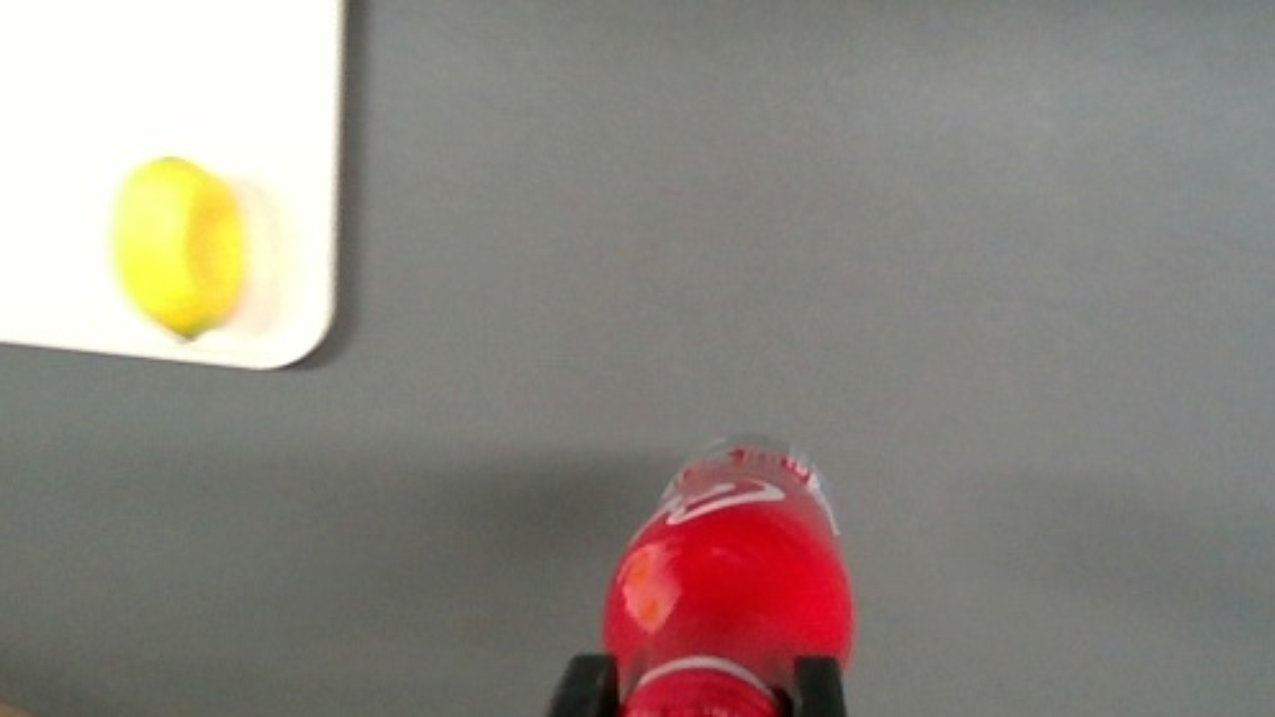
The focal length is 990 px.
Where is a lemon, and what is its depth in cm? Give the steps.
Location: (178, 245)
Opposite edges: (179, 160), (179, 335)
Apparent size = 335 - 160 = 175 px
True size ≈ 8.1 cm
Depth = focal length * true size / apparent size = 990 * 8.1 / 175 = 45.8 cm
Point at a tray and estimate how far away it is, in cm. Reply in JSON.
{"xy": [73, 8], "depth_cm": 47.7}
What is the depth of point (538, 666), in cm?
52.5
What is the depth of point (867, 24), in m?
0.470
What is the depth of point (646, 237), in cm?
48.9
